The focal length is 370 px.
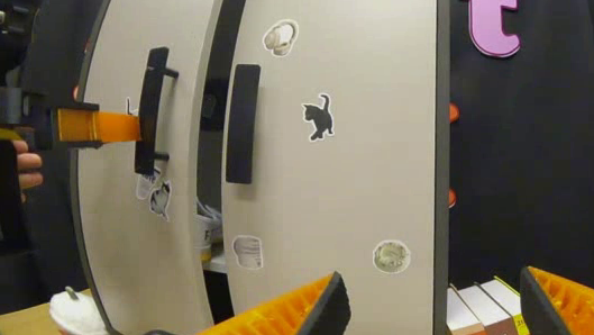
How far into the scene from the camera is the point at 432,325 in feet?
1.28

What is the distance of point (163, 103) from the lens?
1.426ft

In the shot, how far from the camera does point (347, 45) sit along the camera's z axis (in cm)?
39.6

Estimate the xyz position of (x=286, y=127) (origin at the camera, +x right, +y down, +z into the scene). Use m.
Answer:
(-0.012, -0.050, 0.410)

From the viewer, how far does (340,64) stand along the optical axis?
0.40 meters

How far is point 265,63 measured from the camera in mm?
415

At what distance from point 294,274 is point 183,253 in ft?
0.46

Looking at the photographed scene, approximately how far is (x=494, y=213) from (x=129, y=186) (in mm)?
797

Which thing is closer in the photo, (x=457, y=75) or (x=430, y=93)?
(x=430, y=93)

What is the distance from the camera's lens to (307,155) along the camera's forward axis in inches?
16.00

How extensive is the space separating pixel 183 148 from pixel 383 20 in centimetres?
29.9

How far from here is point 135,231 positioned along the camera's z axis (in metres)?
0.44

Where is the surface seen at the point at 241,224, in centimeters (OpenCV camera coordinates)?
(-6.8, 7.6, 42.3)

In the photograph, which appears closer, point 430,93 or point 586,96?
point 430,93

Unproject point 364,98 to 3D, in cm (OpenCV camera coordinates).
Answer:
(7.5, -8.9, 39.4)

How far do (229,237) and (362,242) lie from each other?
0.516 ft

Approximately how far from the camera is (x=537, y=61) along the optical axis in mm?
768

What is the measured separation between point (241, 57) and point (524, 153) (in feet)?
2.43

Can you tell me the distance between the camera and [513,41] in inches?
30.74

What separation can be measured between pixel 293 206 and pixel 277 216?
24mm
